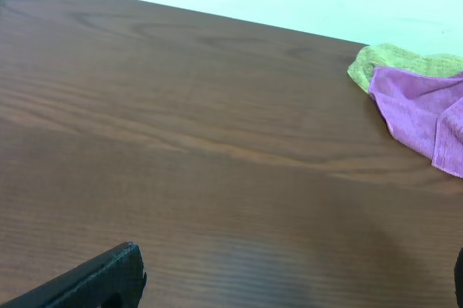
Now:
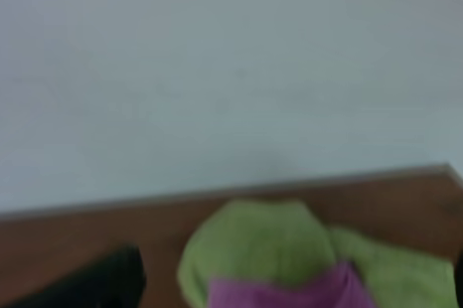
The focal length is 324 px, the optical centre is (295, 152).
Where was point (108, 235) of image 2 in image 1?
[298, 45]
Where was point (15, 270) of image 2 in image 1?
[245, 42]
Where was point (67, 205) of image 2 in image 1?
[269, 26]
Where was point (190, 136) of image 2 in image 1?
out of view
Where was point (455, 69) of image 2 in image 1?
out of view
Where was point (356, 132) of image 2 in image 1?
out of view
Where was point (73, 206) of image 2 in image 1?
[273, 27]
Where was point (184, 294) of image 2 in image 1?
[352, 77]
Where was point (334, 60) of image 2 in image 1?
out of view
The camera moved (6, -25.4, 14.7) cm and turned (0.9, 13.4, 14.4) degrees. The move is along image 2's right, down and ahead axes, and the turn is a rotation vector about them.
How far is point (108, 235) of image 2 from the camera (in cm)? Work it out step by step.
Same point in image 1: (298, 45)
Lens distortion: small
With the camera's turn undone = (298, 45) rotated by (-0.9, -13.4, -14.4) degrees = (195, 59)
Shift in y = 59 − 235 = -176 px
Pixels from centre = 59 − 152 = -93 px
Depth = (focal length × move down − pixels from centre × move ahead) ÷ shift = (324 × (-25.4) − (-93) × 14.7) ÷ (-176) = (-8229.6 − (-1367.1)) ÷ (-176) = -6862.5 ÷ (-176) = 39.0 cm
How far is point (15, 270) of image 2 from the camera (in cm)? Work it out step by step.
Same point in image 1: (245, 42)
Lens distortion: small
With the camera's turn undone = (245, 42) rotated by (-0.9, -13.4, -14.4) degrees = (136, 66)
Shift in y = 66 − 270 = -204 px
Pixels from centre = 66 − 152 = -86 px
Depth = (focal length × move down − pixels from centre × move ahead) ÷ shift = (324 × (-25.4) − (-86) × 14.7) ÷ (-204) = (-8229.6 − (-1264.2)) ÷ (-204) = -6965.4 ÷ (-204) = 34.1 cm
